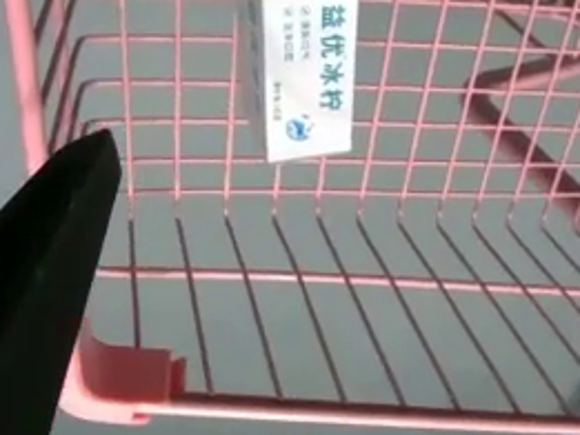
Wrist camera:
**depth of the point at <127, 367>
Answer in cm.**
around 31.4 cm

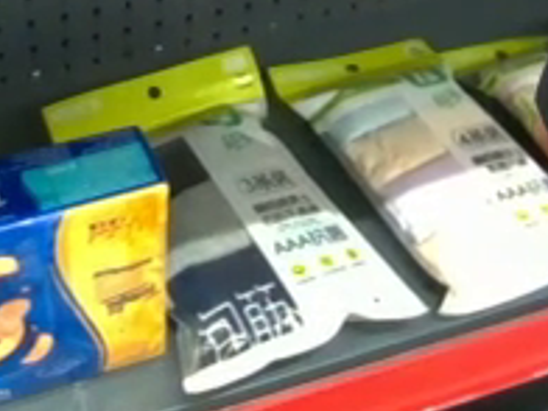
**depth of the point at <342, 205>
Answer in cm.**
around 61.6 cm

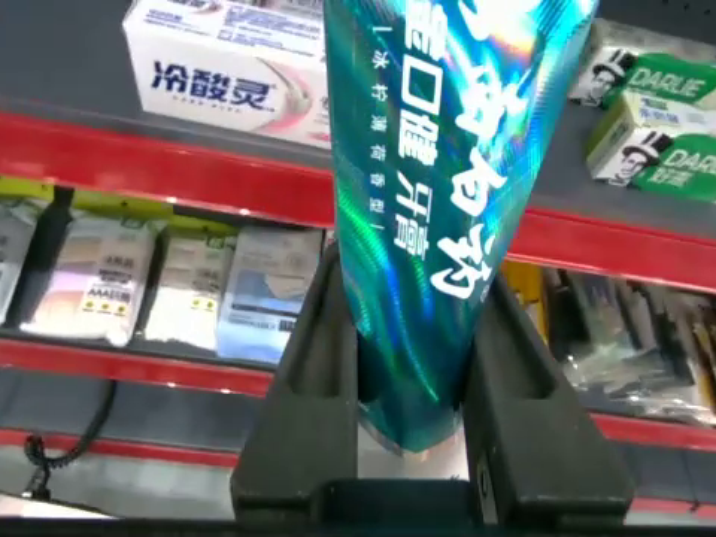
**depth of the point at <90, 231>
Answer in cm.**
around 69.3 cm

